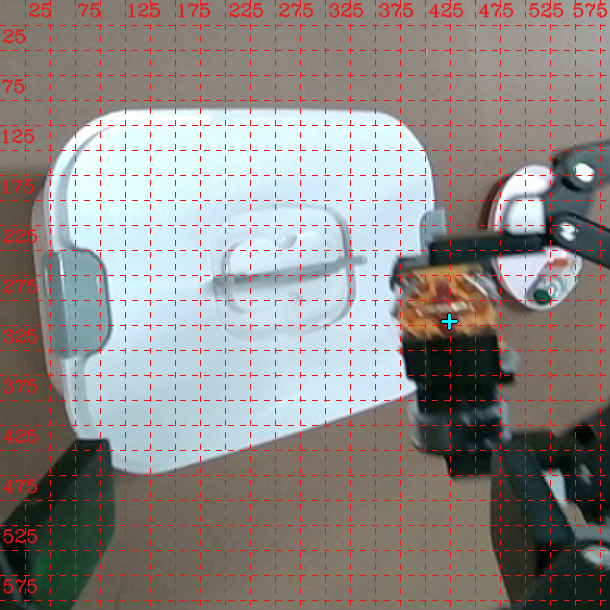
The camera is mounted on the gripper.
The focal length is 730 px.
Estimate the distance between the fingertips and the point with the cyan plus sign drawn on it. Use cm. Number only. 8.6
